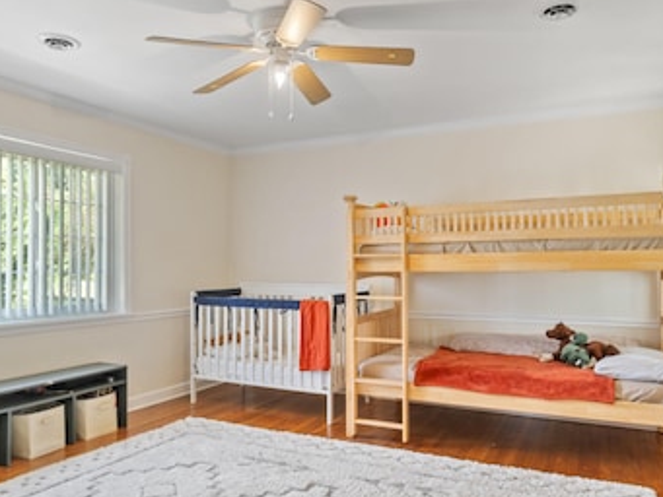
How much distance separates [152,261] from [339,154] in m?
2.03

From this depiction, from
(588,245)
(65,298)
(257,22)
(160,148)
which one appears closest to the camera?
(257,22)

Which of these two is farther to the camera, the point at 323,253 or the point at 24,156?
the point at 323,253

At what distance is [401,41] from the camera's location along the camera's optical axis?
3143mm

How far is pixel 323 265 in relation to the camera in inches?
215

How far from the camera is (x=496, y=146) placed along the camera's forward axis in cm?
476

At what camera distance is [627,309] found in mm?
4279

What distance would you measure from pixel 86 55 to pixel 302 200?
2.62 m

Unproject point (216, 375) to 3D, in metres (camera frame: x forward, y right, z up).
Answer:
(4.81, -1.01, -1.13)

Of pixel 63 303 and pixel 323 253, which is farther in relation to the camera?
pixel 323 253

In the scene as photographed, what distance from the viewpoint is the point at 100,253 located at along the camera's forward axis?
4.52 meters

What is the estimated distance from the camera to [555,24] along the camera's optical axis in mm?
2918

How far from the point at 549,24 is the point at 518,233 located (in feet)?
4.17

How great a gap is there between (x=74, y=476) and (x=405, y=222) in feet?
8.57

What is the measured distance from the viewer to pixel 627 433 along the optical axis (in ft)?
12.9

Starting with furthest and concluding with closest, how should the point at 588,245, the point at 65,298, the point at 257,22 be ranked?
the point at 65,298 → the point at 588,245 → the point at 257,22

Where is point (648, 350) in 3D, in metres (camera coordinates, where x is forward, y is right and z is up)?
(3.86, 2.24, -0.73)

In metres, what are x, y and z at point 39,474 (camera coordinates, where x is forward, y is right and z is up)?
(3.08, -1.67, -1.30)

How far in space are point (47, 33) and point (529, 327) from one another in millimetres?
3971

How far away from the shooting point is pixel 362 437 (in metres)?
3.87

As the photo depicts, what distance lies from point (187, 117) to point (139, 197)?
81 centimetres

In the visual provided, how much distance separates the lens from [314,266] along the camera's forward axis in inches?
217
